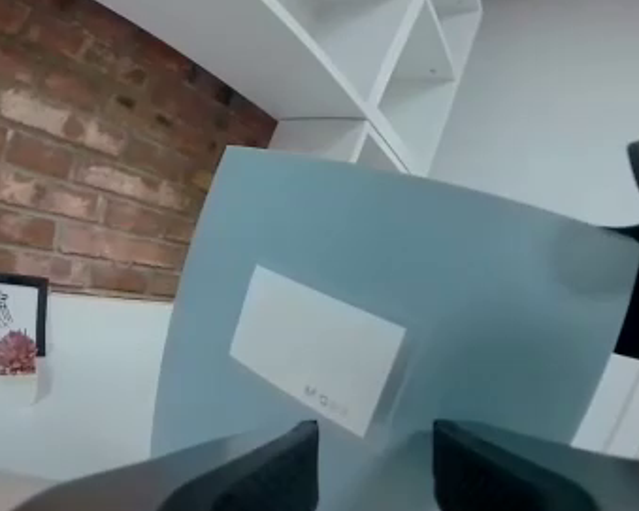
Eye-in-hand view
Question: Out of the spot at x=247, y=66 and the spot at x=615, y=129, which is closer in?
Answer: The spot at x=247, y=66

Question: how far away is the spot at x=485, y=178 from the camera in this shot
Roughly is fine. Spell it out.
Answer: Eight hundred ninety-seven millimetres

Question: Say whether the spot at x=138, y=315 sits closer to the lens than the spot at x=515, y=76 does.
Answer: Yes

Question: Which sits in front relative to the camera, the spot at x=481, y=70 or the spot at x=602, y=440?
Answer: The spot at x=602, y=440

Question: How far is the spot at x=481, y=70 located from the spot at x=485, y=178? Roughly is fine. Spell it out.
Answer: Five hundred fourteen millimetres

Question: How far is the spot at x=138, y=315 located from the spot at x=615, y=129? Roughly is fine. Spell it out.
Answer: One thousand four hundred fifty-two millimetres

